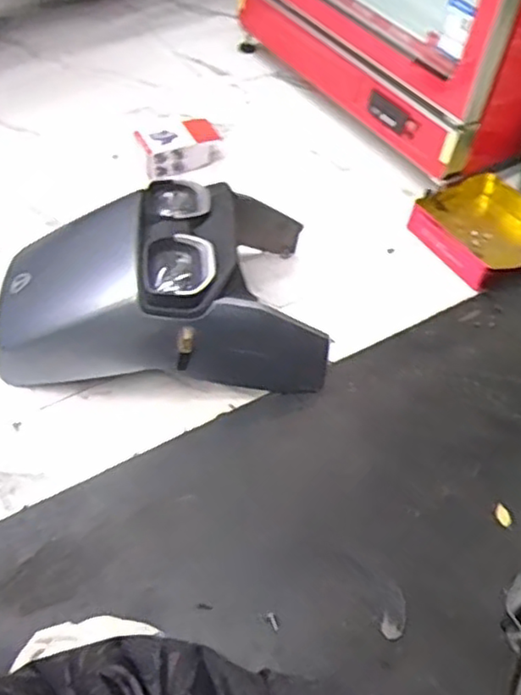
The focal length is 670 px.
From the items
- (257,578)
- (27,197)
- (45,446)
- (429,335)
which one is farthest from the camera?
(27,197)

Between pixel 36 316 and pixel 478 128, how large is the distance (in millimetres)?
972

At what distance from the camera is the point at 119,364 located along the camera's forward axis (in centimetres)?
113.4

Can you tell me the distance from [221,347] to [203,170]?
1.976ft

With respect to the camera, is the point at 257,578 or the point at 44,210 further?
the point at 44,210

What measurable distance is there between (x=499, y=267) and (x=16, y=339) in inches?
38.07

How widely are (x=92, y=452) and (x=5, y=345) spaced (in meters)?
0.234

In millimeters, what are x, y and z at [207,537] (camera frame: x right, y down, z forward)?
(-77, 277, 977)

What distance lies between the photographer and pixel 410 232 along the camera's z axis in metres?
1.467

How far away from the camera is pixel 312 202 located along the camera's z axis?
153.2 centimetres

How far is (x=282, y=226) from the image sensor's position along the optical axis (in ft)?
4.333

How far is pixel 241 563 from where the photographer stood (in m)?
0.963

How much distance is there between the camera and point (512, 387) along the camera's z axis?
1.247 m

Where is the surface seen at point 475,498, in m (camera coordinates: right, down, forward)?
(0.340, 0.239, 1.075)

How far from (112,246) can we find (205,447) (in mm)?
377

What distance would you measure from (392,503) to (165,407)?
39.6 cm

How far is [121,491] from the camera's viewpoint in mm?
1013

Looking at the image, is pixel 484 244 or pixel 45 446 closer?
pixel 45 446

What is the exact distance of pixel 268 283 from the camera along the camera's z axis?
4.304 ft

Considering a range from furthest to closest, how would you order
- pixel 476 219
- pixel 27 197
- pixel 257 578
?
pixel 476 219
pixel 27 197
pixel 257 578

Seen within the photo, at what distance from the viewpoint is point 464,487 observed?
3.567ft

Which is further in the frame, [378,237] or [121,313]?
[378,237]

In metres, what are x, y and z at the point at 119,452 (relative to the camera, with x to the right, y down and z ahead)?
(-0.227, 0.169, 1.075)
